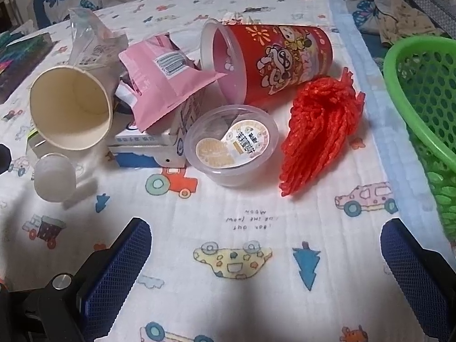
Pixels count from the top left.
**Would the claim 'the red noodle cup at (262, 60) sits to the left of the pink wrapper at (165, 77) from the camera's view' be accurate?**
no

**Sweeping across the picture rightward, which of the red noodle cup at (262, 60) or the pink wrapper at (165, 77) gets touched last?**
the red noodle cup

